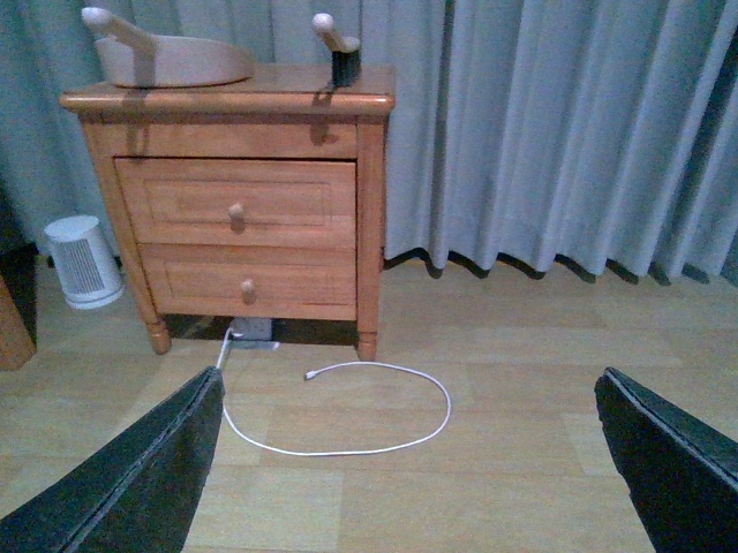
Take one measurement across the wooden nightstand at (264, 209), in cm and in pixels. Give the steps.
Physical size ≈ 44.9 cm
Opposite edges: (106, 204), (384, 213)
Size in pixels = √((384 − 106)² + (213 − 204)²) = 278 px
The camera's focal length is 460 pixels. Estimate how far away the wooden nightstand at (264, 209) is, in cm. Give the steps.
Distance from the camera = focal length × physical size ÷ size in pixels = 460 × 44.9 ÷ 278 = 74.3 cm
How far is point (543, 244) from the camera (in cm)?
100.4
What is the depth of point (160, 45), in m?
0.628
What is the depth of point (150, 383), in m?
0.862
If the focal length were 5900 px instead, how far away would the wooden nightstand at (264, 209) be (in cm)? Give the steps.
Distance from the camera = focal length × physical size ÷ size in pixels = 5900 × 44.9 ÷ 278 = 952.9 cm
